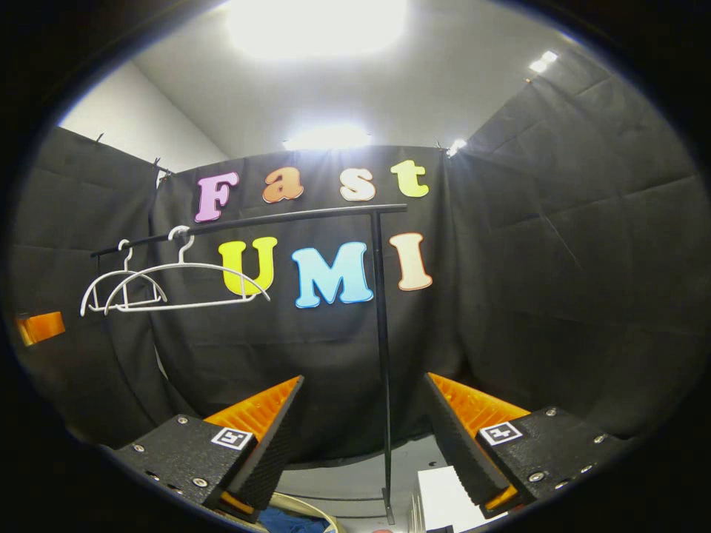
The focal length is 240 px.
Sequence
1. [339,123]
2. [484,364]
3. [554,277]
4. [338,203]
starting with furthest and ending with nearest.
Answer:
[339,123]
[338,203]
[484,364]
[554,277]

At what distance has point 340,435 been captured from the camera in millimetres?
973

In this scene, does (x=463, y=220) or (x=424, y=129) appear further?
(x=424, y=129)

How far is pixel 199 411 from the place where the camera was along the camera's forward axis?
36.99 inches

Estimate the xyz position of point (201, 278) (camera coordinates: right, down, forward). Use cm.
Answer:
(-83.2, 6.9, 107.9)

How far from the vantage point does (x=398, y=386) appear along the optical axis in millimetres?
1043

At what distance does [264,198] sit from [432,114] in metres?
2.365

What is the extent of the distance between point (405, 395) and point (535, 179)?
1.268m

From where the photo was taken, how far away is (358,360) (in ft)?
3.359

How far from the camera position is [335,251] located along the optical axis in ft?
3.648

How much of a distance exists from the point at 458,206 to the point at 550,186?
62.6 centimetres

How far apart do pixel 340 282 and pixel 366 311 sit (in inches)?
7.53

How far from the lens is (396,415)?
1.029 m

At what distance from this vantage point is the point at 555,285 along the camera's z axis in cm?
56.3

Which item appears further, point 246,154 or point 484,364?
point 246,154

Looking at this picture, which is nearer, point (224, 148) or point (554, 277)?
point (554, 277)

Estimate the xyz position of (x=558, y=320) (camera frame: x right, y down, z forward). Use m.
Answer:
(0.649, 0.193, 0.529)

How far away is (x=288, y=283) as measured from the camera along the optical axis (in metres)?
1.079

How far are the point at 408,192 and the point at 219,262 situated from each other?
1.089 metres

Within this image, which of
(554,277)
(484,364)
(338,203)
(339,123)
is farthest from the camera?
(339,123)

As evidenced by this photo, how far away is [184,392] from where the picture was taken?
93.9 cm

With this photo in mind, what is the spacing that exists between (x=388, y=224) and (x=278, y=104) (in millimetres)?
2373

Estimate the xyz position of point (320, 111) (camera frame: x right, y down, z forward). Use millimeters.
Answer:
(-435, -2093, 2223)
